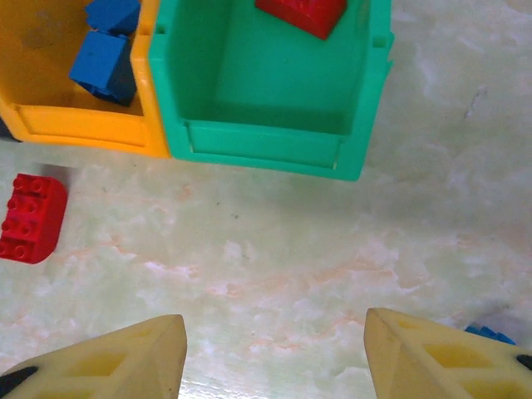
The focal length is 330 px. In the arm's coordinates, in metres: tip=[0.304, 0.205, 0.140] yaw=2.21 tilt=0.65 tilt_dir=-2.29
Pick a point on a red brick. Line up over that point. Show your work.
Red brick: pixel (302, 12)
Where the gripper would land: (304, 291)
Gap right in the image ≈ 0.009 m
Gap up in the image ≈ 0.190 m
Image right, in the arm's axes = (cos(yaw), sin(yaw)) = (cos(2.21), sin(2.21)) = (-0.597, 0.803)
Image up, in the arm's axes = (-sin(yaw), cos(yaw)) = (-0.803, -0.597)
Move = gap right × image right + gap up × image up = 0.009 × (-0.597, 0.803) + 0.190 × (-0.803, -0.597) = (-0.158, -0.106) m
New position = tip + move = (0.304, 0.205) + (-0.158, -0.106) = (0.146, 0.099) m
Distance to move = √((-0.158)² + (-0.106)²) = 0.190 m
Lined up before the move (within 0.02 m)? 0.190 ≥ 0.02, so no
